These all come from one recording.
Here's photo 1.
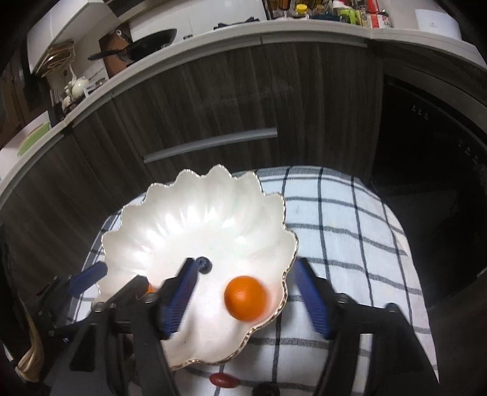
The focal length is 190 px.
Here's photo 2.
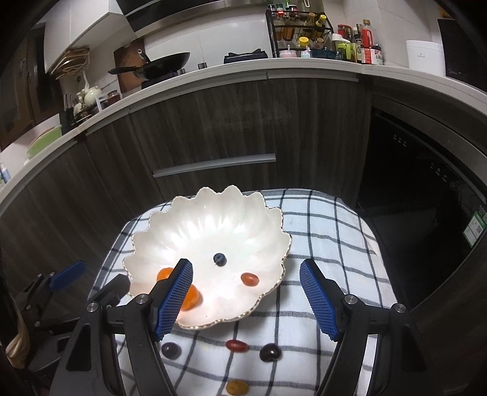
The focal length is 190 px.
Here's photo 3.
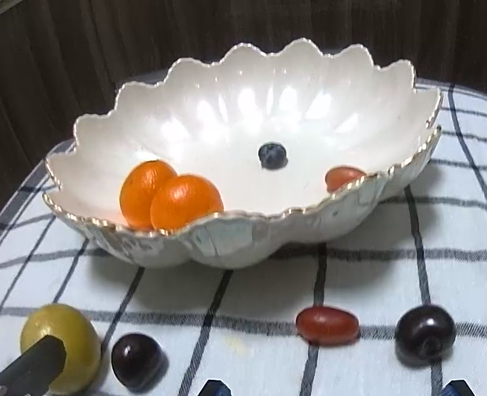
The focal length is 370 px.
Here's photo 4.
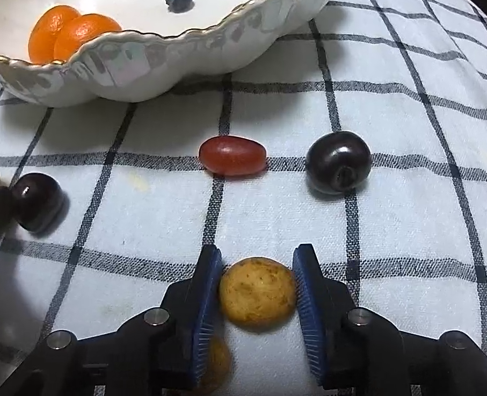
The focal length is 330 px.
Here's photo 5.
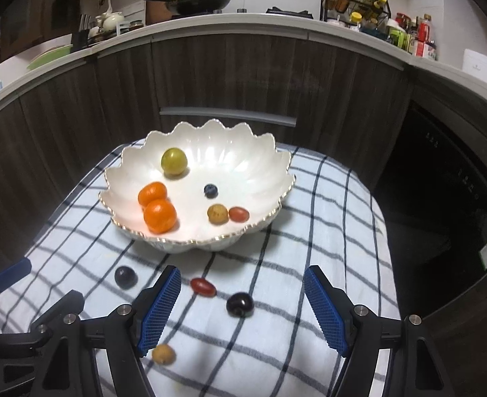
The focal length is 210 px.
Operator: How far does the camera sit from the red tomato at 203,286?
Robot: 8.1 inches
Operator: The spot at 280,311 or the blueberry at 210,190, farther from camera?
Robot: the blueberry at 210,190
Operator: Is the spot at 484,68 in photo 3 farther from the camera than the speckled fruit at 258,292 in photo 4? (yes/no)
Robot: yes
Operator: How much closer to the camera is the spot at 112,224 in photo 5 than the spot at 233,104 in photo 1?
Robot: 11.1 inches
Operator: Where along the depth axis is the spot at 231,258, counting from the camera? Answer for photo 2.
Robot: 12.8 inches
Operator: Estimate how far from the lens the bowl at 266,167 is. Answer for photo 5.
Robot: 13.1 inches
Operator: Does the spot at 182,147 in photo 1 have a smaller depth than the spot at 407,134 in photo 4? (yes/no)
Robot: no
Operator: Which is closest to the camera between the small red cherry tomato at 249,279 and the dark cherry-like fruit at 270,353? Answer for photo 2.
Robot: the dark cherry-like fruit
